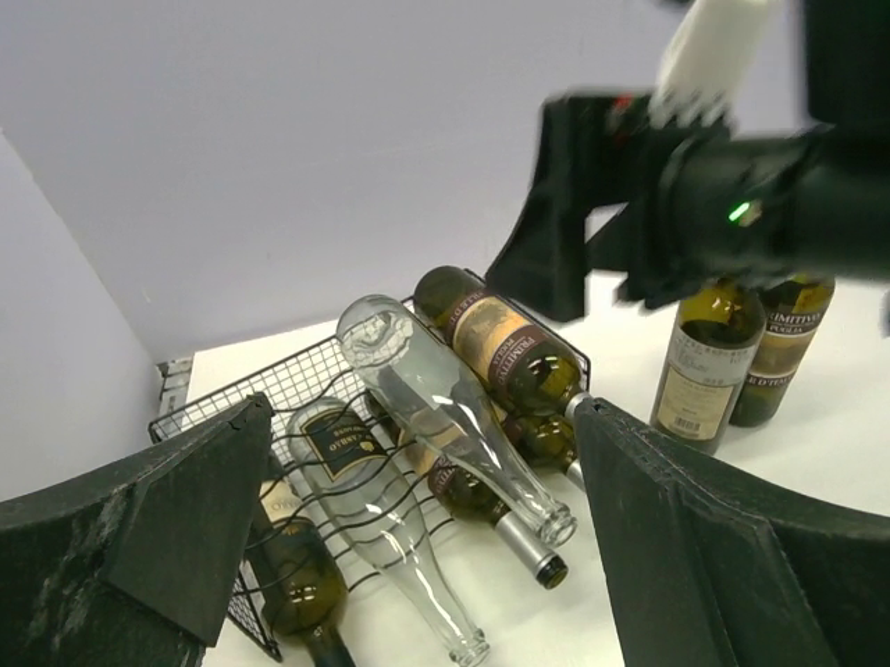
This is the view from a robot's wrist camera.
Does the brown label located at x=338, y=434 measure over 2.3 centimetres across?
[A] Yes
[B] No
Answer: A
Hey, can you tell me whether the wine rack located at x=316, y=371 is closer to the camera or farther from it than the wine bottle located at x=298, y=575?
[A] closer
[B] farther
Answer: B
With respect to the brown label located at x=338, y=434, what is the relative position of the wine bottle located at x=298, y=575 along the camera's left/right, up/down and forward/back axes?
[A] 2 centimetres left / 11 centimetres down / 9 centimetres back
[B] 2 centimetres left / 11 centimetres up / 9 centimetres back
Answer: A
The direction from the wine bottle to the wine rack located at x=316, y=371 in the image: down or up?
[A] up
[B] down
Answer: A
